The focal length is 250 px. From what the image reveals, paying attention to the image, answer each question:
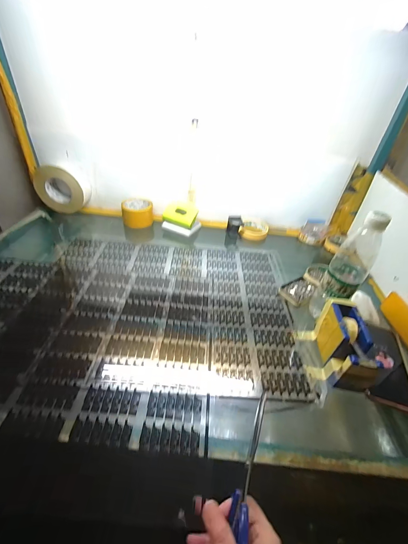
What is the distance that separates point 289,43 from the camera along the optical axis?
0.633m

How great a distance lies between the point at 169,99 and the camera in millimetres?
732

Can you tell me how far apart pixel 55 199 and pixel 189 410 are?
2.365 feet

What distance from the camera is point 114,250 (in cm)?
64.1

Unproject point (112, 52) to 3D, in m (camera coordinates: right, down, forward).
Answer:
(-0.236, -0.564, 0.634)

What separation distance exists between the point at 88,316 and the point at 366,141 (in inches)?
32.11

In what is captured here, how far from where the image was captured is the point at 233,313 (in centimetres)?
50.1

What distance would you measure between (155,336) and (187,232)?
1.201ft

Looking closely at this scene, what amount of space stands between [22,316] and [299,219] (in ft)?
2.593

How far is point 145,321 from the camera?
46.5 centimetres

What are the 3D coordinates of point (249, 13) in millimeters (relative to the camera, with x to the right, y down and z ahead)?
(114, -649, 621)

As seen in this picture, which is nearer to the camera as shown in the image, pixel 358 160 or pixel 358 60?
pixel 358 60

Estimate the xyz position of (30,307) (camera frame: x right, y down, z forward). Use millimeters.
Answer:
(-331, 68, 472)

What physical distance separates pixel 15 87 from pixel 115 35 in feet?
0.933

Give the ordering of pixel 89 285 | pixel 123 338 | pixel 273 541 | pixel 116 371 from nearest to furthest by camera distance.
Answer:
pixel 273 541, pixel 116 371, pixel 123 338, pixel 89 285

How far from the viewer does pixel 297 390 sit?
385mm

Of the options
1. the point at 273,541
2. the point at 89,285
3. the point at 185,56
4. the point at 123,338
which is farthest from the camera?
the point at 185,56

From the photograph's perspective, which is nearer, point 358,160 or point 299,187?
point 358,160

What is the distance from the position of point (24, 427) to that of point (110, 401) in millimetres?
104

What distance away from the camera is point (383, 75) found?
1.938 ft

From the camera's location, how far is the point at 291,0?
0.582 metres

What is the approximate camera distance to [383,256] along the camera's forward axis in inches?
23.91

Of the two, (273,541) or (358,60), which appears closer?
(273,541)
